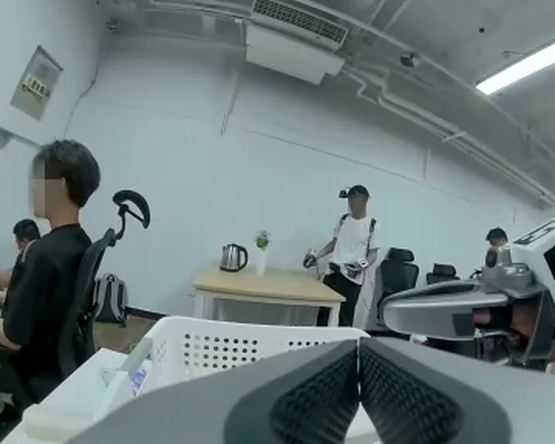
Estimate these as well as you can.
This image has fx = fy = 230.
Can you tell how far the basket at (207, 344) is from the camera?
=> roughly 0.39 meters
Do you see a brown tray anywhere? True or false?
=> false
Which is further off, the surface at (534, 191) or the surface at (294, 14)?
=> the surface at (534, 191)
Please report the distance between the lens and the surface at (340, 96).
=> roughly 2.73 meters
